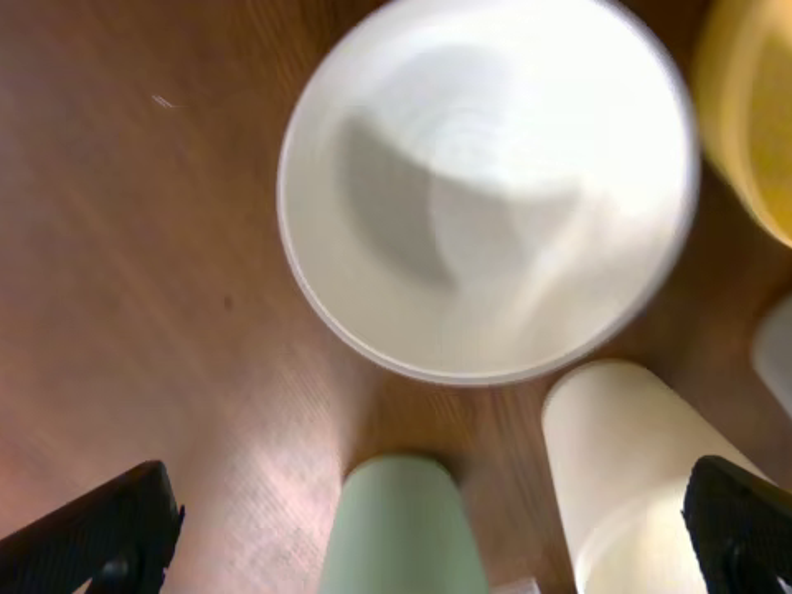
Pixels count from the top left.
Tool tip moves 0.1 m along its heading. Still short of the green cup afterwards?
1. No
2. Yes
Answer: 1
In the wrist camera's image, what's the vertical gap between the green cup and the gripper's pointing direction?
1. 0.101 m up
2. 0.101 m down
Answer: 2
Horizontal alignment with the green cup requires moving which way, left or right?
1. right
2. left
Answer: 2
